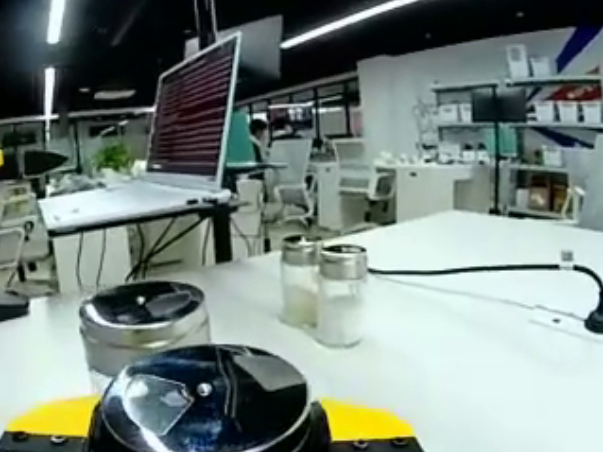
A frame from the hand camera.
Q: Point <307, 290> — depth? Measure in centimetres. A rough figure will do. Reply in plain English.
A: From the lens, point <307, 290> is about 40 centimetres away.
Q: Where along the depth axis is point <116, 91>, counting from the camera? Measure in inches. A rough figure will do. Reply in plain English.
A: The depth of point <116, 91> is 171 inches.
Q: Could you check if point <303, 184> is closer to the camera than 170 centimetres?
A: no
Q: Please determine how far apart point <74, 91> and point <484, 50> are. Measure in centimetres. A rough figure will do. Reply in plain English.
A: The distance separating point <74, 91> and point <484, 50> is roughly 523 centimetres.
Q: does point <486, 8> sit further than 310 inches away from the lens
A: no
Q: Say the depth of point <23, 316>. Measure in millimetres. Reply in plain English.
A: In camera coordinates, point <23, 316> has a depth of 388 millimetres.
